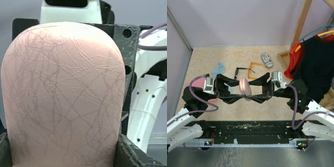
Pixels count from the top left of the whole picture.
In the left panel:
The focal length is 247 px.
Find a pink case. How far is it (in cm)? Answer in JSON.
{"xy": [63, 115], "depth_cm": 11.3}
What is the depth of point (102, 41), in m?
0.105
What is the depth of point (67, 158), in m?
0.124
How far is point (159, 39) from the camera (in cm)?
46.4
